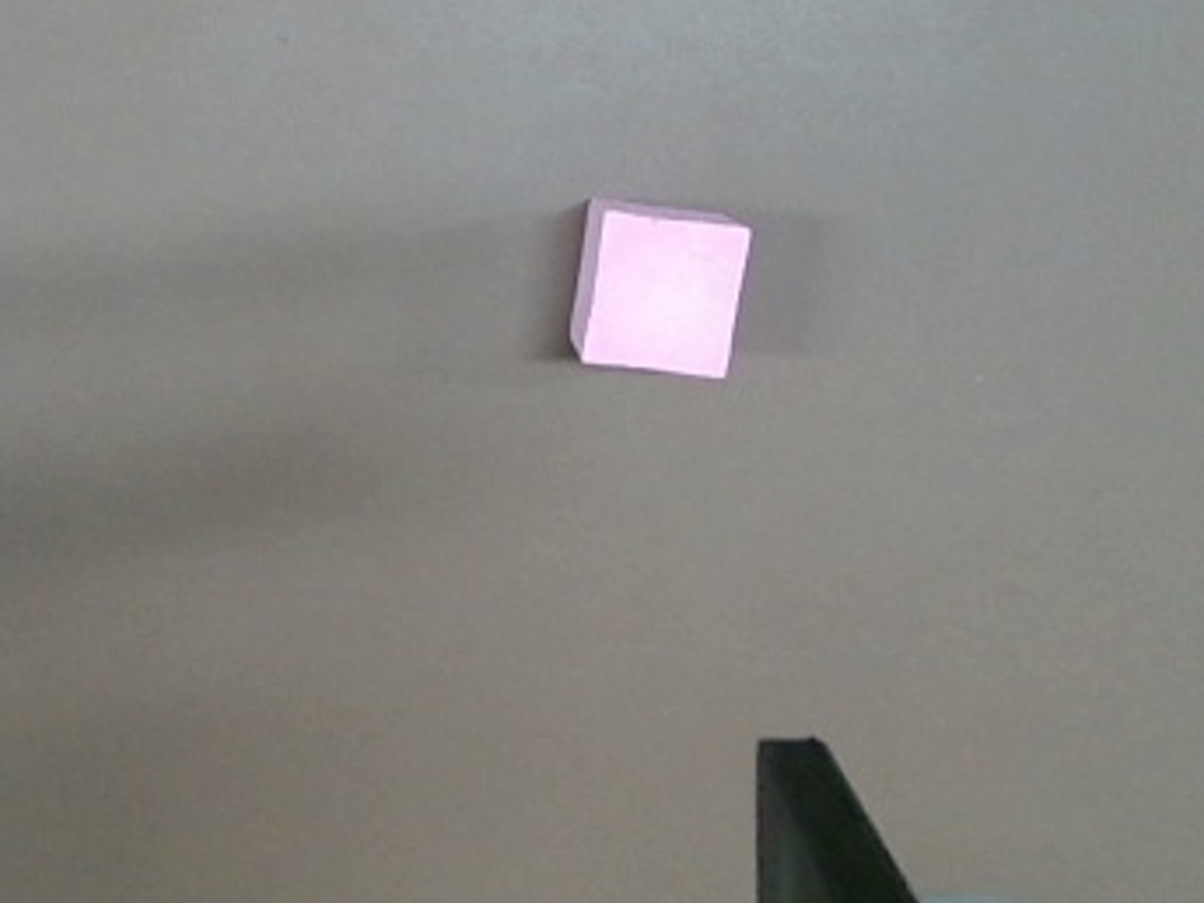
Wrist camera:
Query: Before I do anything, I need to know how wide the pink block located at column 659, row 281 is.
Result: Roughly 6 cm.
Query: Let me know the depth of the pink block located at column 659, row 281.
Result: That's 55 cm.
